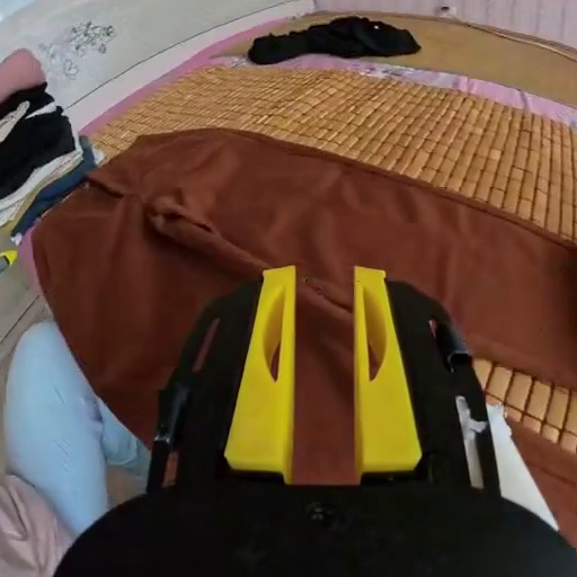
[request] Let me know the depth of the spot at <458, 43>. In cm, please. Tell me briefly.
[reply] That's 89.9 cm.
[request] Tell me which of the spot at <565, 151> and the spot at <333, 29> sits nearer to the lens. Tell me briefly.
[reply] The spot at <565, 151>, by the look of it.
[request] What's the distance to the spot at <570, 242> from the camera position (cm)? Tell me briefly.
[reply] 34.4 cm or so.
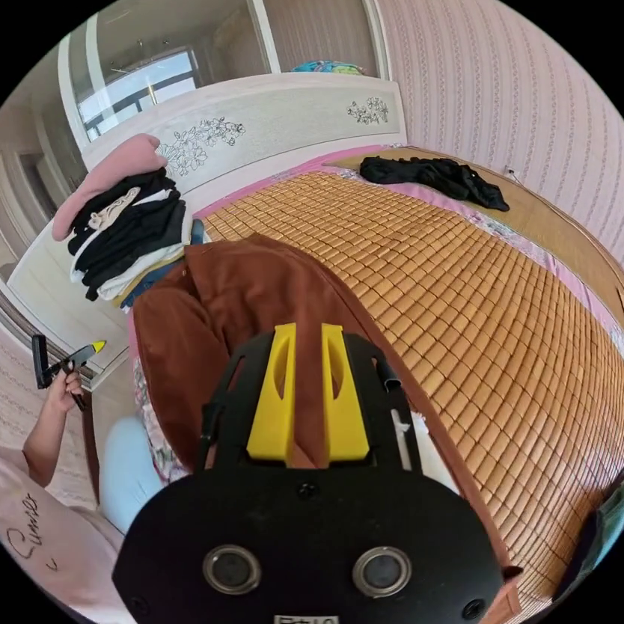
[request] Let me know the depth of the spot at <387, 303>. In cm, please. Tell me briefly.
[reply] That's 35.3 cm.
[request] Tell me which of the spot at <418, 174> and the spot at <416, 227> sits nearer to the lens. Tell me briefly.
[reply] The spot at <416, 227>, by the look of it.
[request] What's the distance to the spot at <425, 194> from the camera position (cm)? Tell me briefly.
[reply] 64.2 cm or so.
